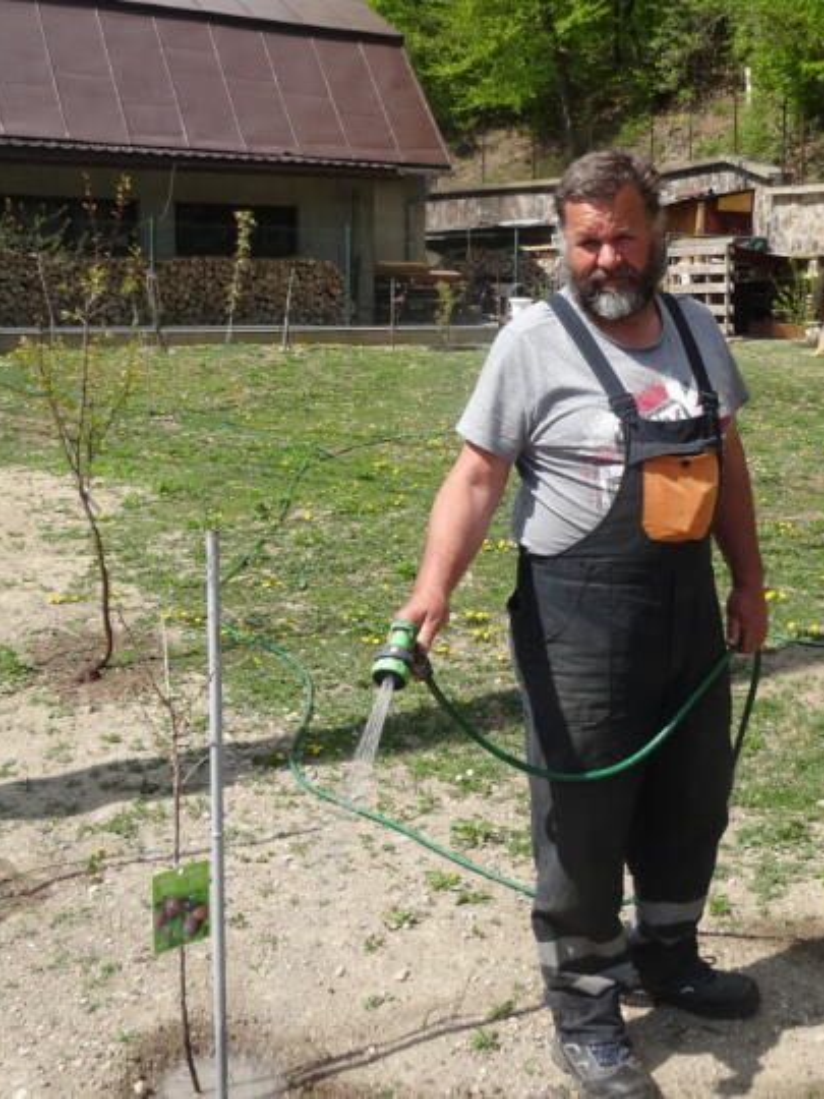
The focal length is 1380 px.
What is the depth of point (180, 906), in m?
2.805
